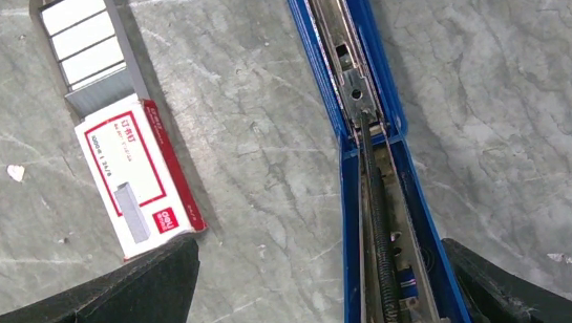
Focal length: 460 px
depth of the point at (215, 217) (inches): 9.0
the point at (208, 268) z distance from camera (inches): 9.0
the point at (197, 320) depth from viewpoint (inches): 9.1
the point at (373, 5) z distance from camera (inches): 8.2
closer to camera (the point at (347, 54) vs the point at (245, 102)): point at (347, 54)
depth reading for the point at (50, 245) (inches): 9.8
measured distance the point at (50, 245) to the point at (373, 5) (inches): 8.0
